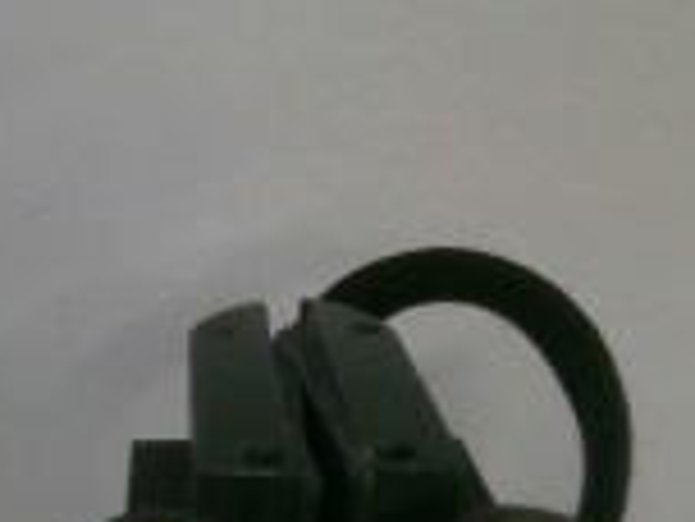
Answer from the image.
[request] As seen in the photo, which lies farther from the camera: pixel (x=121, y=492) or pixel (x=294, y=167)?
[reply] pixel (x=294, y=167)
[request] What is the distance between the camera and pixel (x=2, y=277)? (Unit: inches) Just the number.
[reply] 5.7
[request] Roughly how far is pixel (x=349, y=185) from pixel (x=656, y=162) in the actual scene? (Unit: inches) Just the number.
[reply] 2.2
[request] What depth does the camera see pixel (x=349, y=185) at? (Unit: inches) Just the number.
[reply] 6.6
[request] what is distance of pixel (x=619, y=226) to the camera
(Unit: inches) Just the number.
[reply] 7.0
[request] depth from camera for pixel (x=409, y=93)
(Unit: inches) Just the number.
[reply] 7.1
